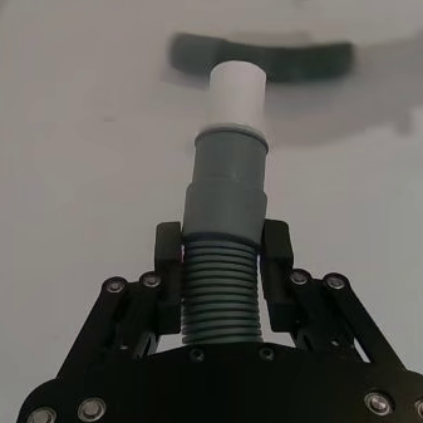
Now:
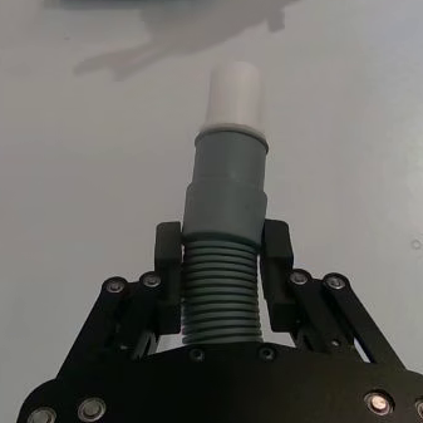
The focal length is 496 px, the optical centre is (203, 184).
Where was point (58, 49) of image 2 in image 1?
[173, 126]
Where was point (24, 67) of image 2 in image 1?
[138, 140]
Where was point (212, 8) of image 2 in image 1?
[335, 101]
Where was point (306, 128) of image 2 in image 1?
out of view
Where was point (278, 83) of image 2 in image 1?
[400, 192]
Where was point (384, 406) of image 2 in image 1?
on the gripper
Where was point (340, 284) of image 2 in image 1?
on the gripper
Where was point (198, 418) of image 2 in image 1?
on the gripper
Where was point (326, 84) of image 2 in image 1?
out of view
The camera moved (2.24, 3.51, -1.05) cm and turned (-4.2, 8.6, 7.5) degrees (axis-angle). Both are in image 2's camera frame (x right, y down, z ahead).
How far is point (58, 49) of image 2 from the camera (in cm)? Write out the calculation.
Same point in image 1: (173, 126)
Lens distortion: small
Corrected for the turn = (173, 126) rotated by (4.2, -8.6, -7.5) degrees = (86, 97)
Parallax in y = 97 − 49 = 48 px
Pixels from centre = 97 − 184 = -87 px
Depth = (focal length × move down − pixels from centre × move ahead) ÷ parallax = (496 × 3.51 − (-87) × (-1.05)) ÷ 48 = (1740.96 − 91.35) ÷ 48 = 1649.61 ÷ 48 = 34.4 cm
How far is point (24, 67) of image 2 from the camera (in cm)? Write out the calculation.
Same point in image 1: (138, 140)
Lens distortion: small
Corrected for the turn = (138, 140) rotated by (4.2, -8.6, -7.5) degrees = (51, 115)
Parallax in y = 115 − 67 = 48 px
Pixels from centre = 115 − 184 = -69 px
Depth = (focal length × move down − pixels from centre × move ahead) ÷ parallax = (496 × 3.51 − (-69) × (-1.05)) ÷ 48 = (1740.96 − 72.45) ÷ 48 = 1668.51 ÷ 48 = 34.8 cm
